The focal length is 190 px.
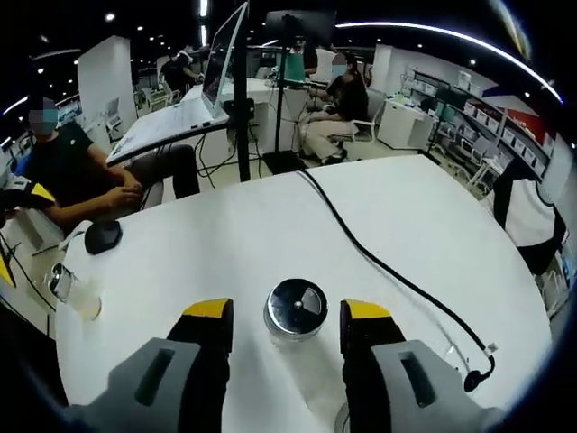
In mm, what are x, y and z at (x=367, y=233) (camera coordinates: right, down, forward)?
(134, 28, 292)

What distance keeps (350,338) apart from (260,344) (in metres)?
0.138

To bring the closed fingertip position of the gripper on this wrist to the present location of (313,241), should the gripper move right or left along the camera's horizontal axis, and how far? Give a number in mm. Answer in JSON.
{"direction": "right", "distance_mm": 29}

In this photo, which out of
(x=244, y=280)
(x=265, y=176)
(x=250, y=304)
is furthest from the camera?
(x=265, y=176)

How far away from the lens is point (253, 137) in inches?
81.54

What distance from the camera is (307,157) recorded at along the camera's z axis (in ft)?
6.291

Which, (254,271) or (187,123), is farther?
(187,123)

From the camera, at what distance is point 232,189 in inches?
13.83

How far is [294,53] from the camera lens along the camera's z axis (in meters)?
1.079

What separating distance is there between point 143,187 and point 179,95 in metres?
2.949

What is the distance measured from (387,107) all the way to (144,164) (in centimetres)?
317.6

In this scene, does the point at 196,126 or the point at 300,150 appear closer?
the point at 196,126

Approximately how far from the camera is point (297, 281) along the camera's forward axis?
0.435ft

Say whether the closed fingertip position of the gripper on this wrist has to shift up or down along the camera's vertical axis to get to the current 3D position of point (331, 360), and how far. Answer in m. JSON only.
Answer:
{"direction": "down", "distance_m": 0.099}

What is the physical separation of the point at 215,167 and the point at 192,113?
1539 millimetres

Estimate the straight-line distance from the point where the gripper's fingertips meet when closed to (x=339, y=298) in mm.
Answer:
111

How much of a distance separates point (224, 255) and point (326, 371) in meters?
0.195

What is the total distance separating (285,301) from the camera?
0.122 m

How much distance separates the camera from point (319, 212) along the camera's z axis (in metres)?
0.321

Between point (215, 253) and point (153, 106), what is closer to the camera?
point (215, 253)

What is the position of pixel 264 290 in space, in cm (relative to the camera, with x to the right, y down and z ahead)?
(-2.6, 9.0, 21.6)

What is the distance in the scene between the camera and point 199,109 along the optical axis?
1.246 ft

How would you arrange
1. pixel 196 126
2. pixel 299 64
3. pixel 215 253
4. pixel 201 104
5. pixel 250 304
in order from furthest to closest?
1. pixel 299 64
2. pixel 201 104
3. pixel 196 126
4. pixel 215 253
5. pixel 250 304

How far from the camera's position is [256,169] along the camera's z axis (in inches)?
71.37

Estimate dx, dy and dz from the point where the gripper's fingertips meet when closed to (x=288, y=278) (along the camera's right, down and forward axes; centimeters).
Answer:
(-0.9, 2.3, 10.3)

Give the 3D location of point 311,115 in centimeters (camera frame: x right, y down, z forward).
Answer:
(23.2, -91.4, 154.9)

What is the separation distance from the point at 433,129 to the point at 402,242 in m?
3.923
